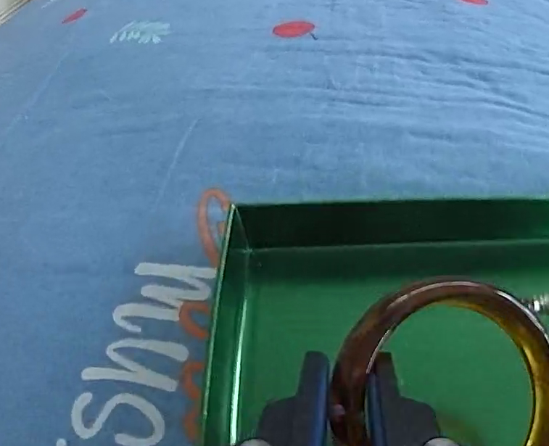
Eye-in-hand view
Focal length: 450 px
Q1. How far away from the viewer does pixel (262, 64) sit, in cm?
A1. 37 cm

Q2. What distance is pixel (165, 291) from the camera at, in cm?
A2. 22 cm

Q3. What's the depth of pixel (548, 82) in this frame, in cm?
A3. 33 cm

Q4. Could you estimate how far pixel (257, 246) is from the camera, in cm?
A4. 22 cm

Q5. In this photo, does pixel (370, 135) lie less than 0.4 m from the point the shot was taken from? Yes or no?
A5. yes

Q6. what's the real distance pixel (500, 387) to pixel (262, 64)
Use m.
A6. 0.32 m

